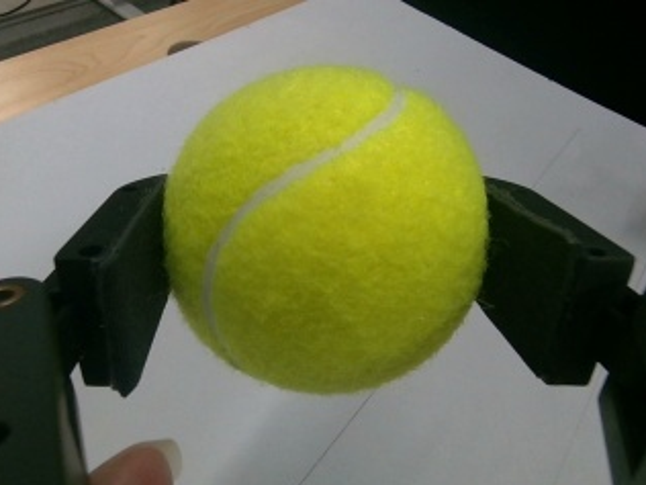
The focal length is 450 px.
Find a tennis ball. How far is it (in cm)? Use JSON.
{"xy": [324, 199], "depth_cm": 7.6}
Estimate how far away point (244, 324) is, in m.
0.085
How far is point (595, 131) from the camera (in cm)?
41.7
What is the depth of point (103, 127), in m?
0.317
